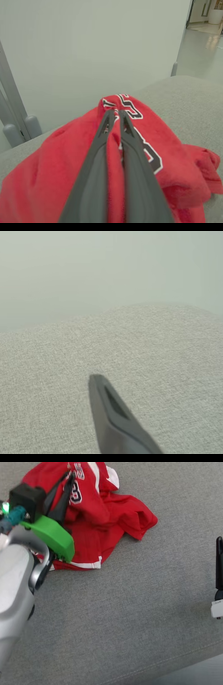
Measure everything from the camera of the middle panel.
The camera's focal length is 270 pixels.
Which is nearest the camera out of the surface at (22, 417) and the surface at (117, 427)?
Answer:
The surface at (117, 427).
Judging by depth only, is the surface at (137, 285) nearer to the viewer than the surface at (41, 343)? True or false?
Answer:
False.
So how far away from us is the surface at (205, 418) in this picture? In cm, please.
Answer:
About 24.7cm.
Can you measure the surface at (117, 427) to the surface at (41, 343)? In cm, please.
Answer:
About 29.0cm.
Compare the depth of the surface at (213, 388) and the surface at (52, 334); which is closer to the camera?
Answer:
The surface at (213, 388).
Please determine how far apart the surface at (22, 417) and the surface at (213, 388) are. In cm, please.
Answer:
About 17.6cm.
